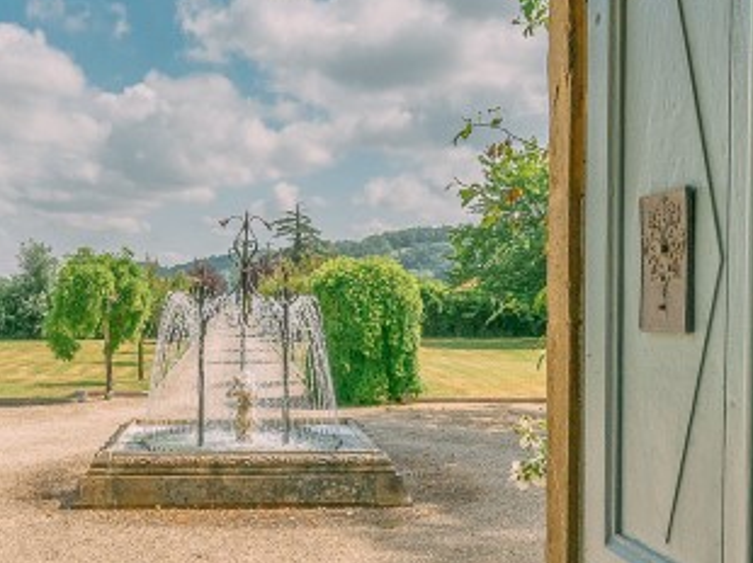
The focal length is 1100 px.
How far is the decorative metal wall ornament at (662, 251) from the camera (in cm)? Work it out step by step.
Endpoints: (666, 189), (666, 334)
True size ≈ 27.6 cm
Size in the image = 334 − 189 = 145 px
Distance from the camera = focal length × true size ÷ size in the image = 1100 × 27.6 ÷ 145 = 209.4 cm
